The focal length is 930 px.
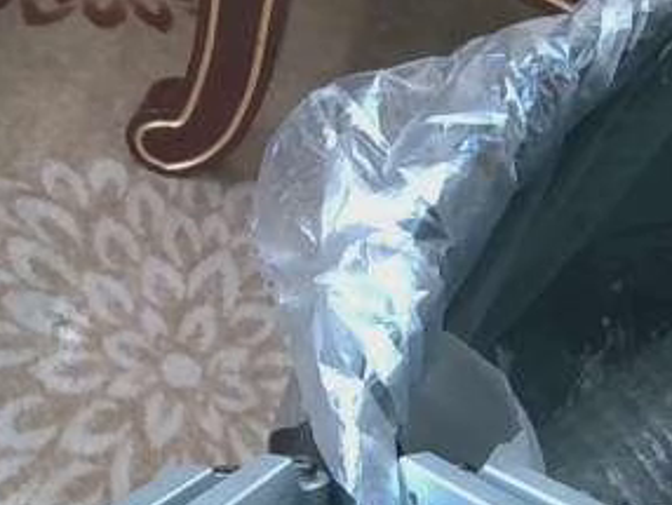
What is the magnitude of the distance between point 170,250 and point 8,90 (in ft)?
0.693

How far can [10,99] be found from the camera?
2.635 feet

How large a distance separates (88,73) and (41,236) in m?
0.209

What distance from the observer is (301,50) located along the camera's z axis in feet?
3.394

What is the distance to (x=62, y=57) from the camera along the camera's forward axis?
86.5cm

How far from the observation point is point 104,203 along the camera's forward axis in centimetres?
77.9

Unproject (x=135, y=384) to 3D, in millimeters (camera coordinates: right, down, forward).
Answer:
(-150, 98, 687)

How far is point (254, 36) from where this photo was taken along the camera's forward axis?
2.353ft

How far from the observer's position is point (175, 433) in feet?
2.221

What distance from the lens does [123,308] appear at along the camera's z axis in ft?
2.369

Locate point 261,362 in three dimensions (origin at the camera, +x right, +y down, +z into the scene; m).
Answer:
(-0.060, 0.089, 0.748)

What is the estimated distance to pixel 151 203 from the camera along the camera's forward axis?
2.629 ft

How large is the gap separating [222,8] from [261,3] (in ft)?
0.106

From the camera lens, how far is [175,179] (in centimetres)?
83.2

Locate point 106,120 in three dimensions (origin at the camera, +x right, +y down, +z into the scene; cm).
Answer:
(-21.0, -12.1, 83.9)
